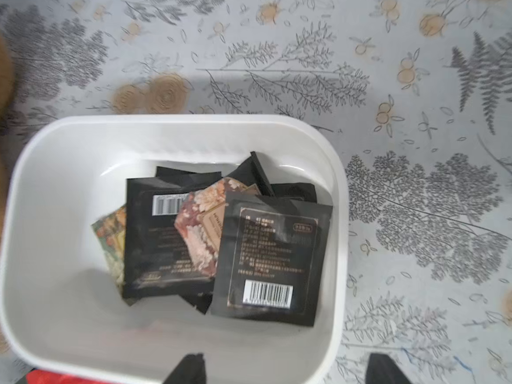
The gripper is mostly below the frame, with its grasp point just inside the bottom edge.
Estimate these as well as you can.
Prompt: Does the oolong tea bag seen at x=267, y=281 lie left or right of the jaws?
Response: For the oolong tea bag seen at x=267, y=281, it's left.

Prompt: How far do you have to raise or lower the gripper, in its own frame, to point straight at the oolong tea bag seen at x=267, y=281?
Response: The up/down move of the end effector in its own frame that lines it up with the oolong tea bag seen at x=267, y=281 is 2.3 in down.

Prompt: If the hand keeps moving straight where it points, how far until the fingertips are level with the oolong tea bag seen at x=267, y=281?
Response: Approximately 4.2 in.

